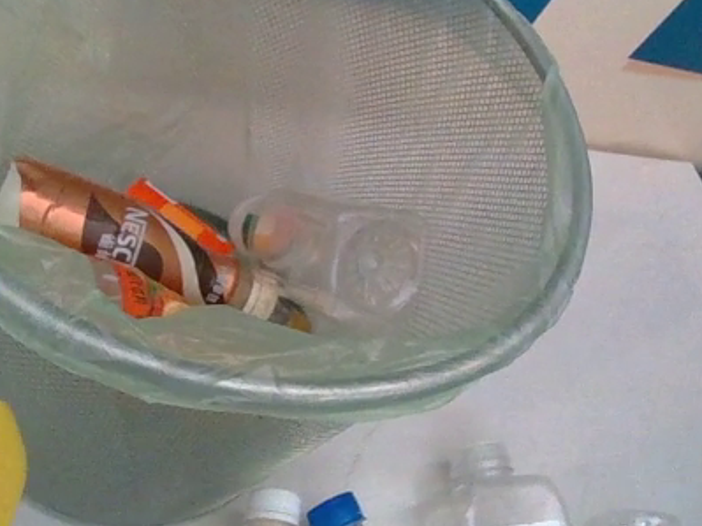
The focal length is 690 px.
the bin seen at [548, 108] L/R	right
fingertip plane to the bin seen at [548, 108]	20.7 centimeters
